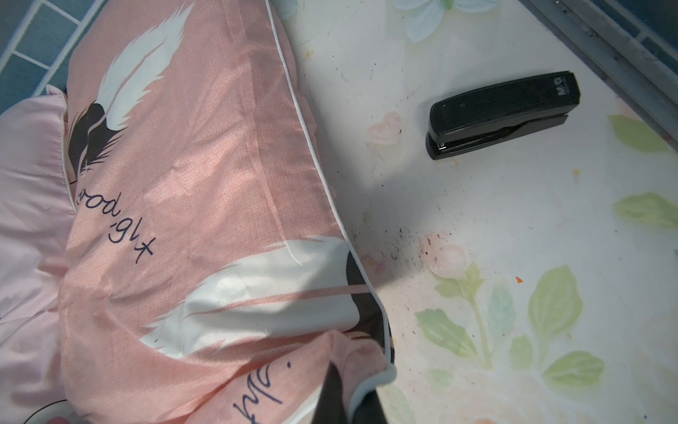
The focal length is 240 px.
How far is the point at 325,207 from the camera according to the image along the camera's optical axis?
0.196 meters

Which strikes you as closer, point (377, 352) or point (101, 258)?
point (377, 352)

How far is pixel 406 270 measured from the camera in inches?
9.01

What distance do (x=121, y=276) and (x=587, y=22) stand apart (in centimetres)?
46.6

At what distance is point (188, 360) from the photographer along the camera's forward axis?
17.3cm

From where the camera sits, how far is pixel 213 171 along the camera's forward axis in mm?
215

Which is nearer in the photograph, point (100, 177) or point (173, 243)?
point (173, 243)

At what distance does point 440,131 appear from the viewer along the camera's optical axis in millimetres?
189

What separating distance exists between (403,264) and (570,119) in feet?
0.582

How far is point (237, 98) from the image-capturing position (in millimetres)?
225

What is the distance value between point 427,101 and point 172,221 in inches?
10.61

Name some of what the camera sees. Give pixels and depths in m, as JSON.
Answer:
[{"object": "black stapler", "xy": [502, 110], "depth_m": 0.179}]

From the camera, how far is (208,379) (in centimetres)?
16.7

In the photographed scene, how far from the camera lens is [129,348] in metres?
0.199

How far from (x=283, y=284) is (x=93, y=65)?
1.327 ft

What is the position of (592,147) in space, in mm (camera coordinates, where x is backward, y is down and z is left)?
(-189, -51, -201)

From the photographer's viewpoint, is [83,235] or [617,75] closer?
[617,75]

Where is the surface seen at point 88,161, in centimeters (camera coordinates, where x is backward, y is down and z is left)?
(-29.5, -6.4, 31.2)
